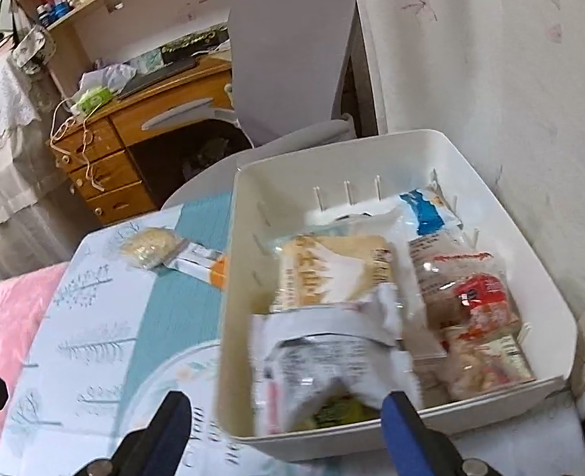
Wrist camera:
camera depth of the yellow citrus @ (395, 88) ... No yellow citrus in this image.
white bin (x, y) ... (238, 275)
